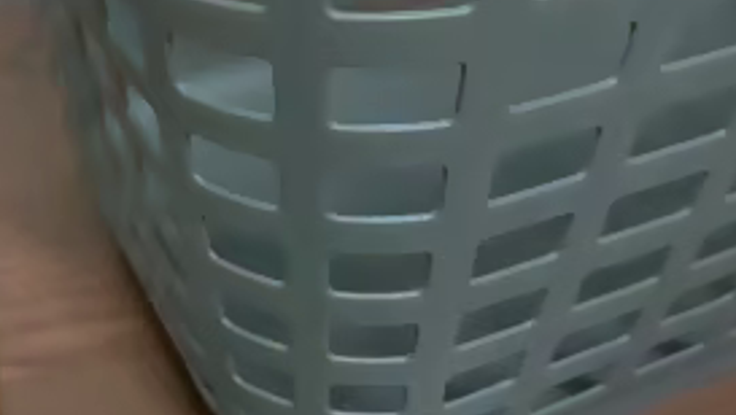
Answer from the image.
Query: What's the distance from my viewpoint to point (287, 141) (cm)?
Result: 16.2 centimetres
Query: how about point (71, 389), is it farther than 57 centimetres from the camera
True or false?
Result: false
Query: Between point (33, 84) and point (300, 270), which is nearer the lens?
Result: point (300, 270)
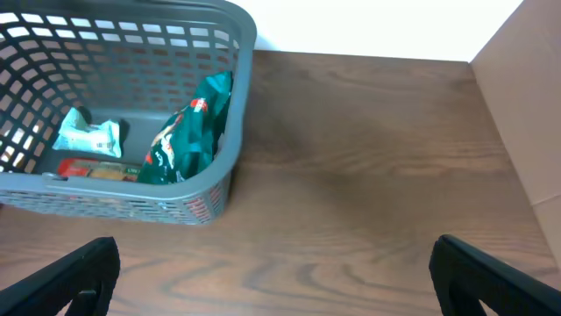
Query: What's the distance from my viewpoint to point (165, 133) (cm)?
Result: 43.9 centimetres
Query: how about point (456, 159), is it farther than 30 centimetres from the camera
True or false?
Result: true
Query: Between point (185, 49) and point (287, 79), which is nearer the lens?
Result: point (185, 49)
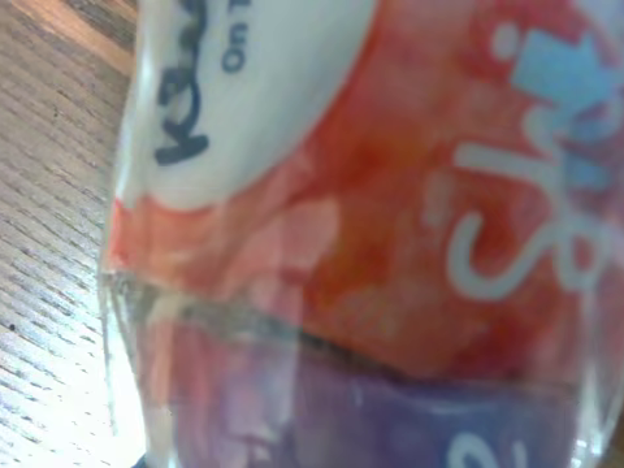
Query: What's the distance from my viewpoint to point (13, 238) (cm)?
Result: 9.6 centimetres
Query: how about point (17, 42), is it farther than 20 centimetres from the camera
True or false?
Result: false
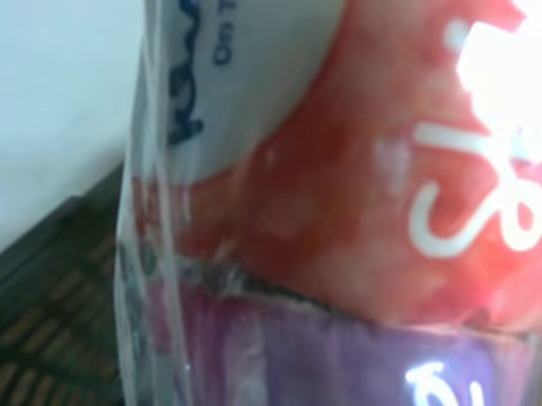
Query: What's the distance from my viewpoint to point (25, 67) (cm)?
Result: 41.2 centimetres
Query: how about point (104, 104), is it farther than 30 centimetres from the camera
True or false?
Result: true
